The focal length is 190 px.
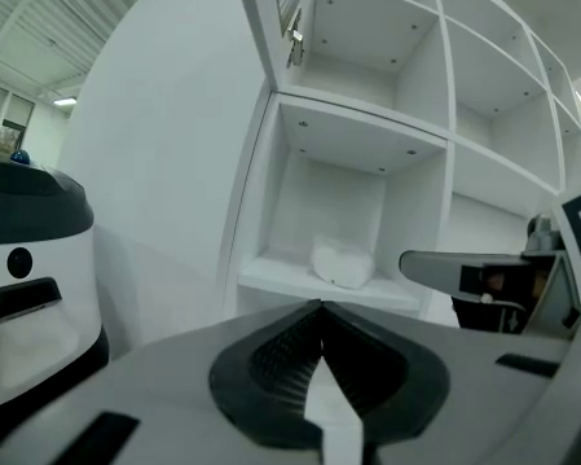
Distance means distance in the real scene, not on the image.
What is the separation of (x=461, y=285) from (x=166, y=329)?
0.77 meters

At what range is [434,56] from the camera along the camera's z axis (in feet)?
0.74

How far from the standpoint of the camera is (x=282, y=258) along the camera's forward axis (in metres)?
0.38

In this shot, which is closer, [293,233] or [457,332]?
[457,332]

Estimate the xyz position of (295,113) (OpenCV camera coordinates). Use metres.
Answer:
(0.004, -0.169, 0.246)

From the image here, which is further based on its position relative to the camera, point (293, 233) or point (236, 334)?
point (293, 233)

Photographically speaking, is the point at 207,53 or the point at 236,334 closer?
the point at 236,334

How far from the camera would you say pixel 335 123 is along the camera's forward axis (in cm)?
24.7

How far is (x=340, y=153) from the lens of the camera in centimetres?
36.5

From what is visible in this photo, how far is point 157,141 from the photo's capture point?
0.53 metres

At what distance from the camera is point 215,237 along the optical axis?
541 mm

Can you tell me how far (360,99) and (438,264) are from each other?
505 millimetres

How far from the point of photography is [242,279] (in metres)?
0.26

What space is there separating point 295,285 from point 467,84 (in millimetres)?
698

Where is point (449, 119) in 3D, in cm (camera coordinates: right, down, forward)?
(24.2, -16.8, 20.7)

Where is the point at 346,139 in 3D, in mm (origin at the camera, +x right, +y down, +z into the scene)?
(91, -156, 292)

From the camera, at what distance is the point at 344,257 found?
0.925 feet

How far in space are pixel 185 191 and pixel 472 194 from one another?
83.8cm

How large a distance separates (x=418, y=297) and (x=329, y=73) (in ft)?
1.92

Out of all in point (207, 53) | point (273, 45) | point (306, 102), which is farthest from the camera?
point (207, 53)

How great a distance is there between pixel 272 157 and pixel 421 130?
22.6 centimetres

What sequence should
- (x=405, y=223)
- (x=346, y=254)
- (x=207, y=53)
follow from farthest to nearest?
(x=207, y=53), (x=405, y=223), (x=346, y=254)

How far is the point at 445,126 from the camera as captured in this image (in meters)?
0.22
